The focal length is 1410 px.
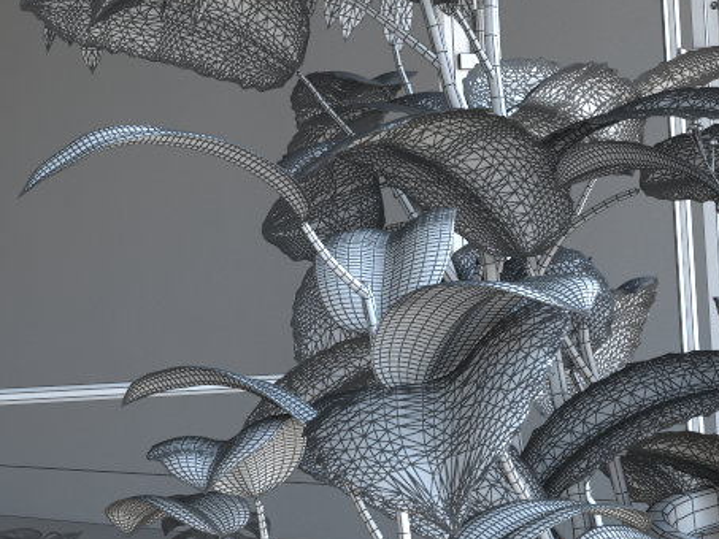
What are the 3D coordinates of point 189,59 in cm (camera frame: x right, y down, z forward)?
(-19, -23, 152)

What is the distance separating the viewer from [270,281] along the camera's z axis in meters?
7.65

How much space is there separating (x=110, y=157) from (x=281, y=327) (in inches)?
63.8

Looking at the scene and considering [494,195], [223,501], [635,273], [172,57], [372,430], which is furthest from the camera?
[635,273]

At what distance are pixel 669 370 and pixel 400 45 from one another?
0.52 metres

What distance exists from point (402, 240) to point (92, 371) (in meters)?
7.72

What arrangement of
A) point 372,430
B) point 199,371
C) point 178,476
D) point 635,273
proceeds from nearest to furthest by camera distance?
point 372,430
point 178,476
point 199,371
point 635,273

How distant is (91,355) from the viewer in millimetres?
8432

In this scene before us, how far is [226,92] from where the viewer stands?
308 inches

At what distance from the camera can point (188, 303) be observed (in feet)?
26.2

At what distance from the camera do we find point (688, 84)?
1593 mm

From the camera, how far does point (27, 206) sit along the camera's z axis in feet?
28.7

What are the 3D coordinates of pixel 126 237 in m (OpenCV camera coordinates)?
(-1.38, -0.19, 8.27)

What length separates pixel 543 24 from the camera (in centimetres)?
672

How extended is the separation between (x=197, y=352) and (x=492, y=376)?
7.30m

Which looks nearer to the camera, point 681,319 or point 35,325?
point 681,319

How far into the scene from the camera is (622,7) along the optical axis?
6492 millimetres

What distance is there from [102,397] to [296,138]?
56cm

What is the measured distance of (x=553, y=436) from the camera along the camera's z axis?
1195mm

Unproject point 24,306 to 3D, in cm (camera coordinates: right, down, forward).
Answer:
(-211, 24, 876)

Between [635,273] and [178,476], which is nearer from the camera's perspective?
[178,476]

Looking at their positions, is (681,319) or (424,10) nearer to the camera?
(424,10)

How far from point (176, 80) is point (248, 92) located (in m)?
0.54
